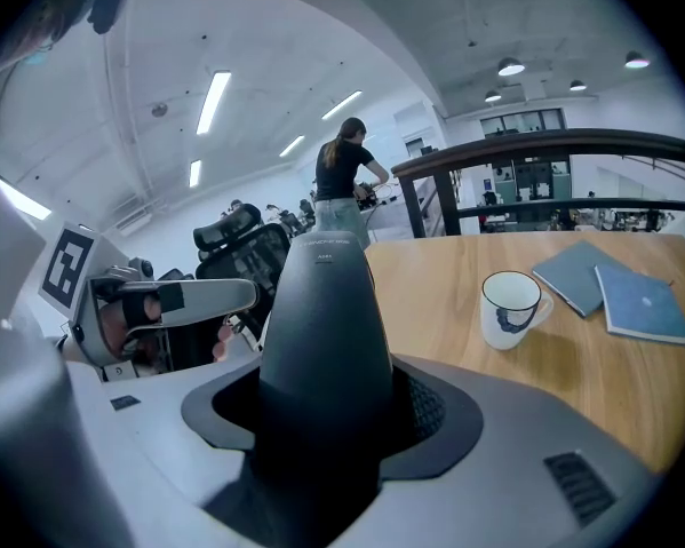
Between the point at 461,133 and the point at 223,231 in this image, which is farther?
the point at 461,133

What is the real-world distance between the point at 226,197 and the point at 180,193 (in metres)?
1.285

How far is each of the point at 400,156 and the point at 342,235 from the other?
5008 mm

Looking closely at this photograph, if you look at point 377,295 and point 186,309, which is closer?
point 186,309

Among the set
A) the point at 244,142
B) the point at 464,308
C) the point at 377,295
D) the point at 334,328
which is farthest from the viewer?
the point at 244,142

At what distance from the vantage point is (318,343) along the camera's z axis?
0.083 meters

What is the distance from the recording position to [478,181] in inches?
166.87

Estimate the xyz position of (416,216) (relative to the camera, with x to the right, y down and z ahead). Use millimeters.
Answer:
(323, -245, 695)

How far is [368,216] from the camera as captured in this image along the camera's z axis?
1.317m

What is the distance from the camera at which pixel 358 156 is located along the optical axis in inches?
43.34

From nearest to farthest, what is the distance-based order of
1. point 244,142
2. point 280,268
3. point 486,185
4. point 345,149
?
point 280,268
point 345,149
point 244,142
point 486,185

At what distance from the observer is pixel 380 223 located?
128.7cm

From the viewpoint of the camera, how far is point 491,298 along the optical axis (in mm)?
182

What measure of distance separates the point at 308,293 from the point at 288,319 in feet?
0.062

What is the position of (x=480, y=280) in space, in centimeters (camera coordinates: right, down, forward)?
(29.3, 1.7, 31.2)

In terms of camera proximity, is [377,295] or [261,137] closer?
[377,295]

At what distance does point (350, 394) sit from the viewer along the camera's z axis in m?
0.069

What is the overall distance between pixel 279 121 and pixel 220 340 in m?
5.533

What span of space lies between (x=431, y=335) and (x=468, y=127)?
21.297ft

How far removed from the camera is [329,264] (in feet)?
0.363

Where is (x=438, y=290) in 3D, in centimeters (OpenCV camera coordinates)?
(20.9, 3.6, 35.0)

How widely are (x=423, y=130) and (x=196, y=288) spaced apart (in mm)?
5439

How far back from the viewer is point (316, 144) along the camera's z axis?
4.362 meters
